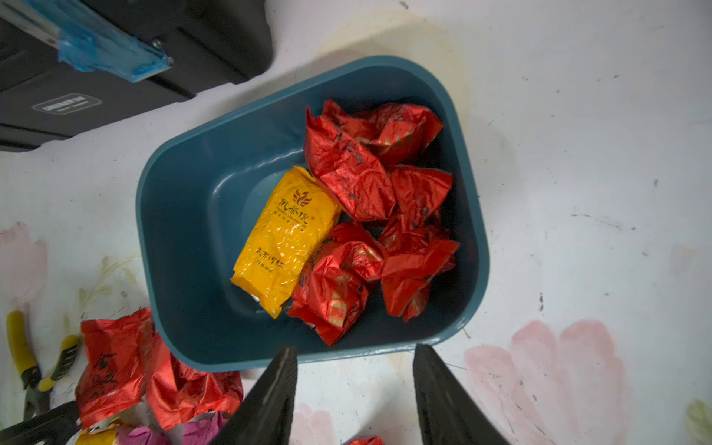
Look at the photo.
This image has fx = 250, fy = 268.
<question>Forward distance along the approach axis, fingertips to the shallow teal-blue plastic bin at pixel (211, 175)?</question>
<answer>Still 16.7 cm.</answer>
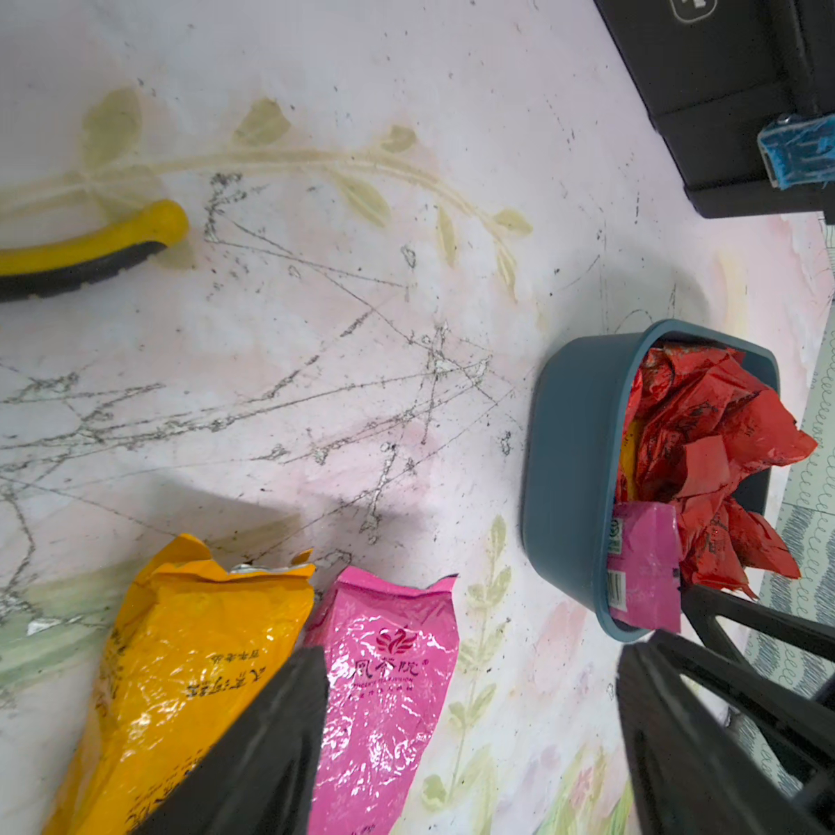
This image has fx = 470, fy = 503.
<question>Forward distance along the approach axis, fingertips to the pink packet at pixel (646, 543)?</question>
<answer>Still 10.7 cm.</answer>
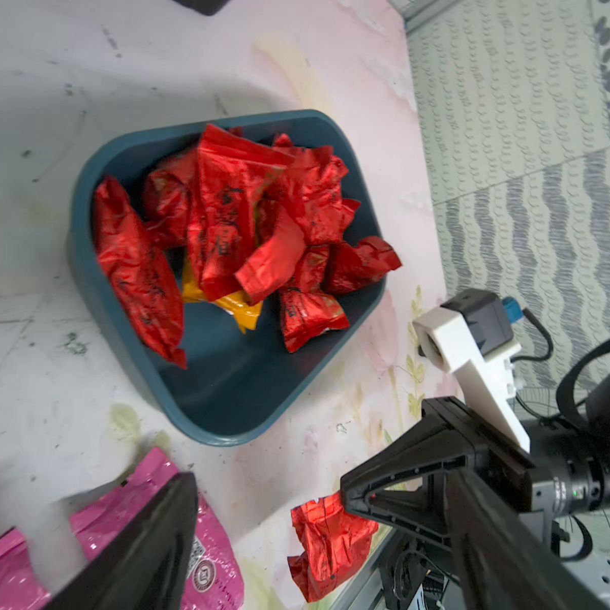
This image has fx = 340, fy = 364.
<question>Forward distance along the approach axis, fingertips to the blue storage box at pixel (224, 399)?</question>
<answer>Still 12.5 cm.</answer>
